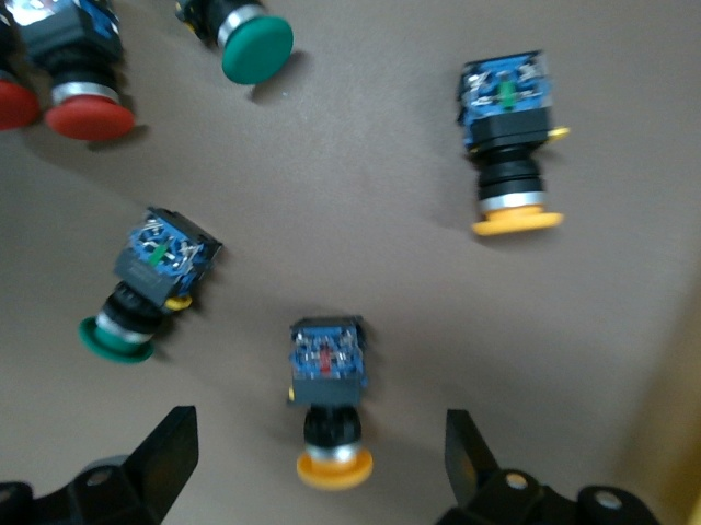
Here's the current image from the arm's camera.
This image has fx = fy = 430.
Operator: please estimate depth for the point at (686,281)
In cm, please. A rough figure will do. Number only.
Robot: 20
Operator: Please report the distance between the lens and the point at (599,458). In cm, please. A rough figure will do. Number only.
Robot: 21
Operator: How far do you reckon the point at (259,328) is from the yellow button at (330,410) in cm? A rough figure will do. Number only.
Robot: 6
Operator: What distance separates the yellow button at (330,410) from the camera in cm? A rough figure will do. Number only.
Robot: 20
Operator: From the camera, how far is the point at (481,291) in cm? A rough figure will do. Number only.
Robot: 21
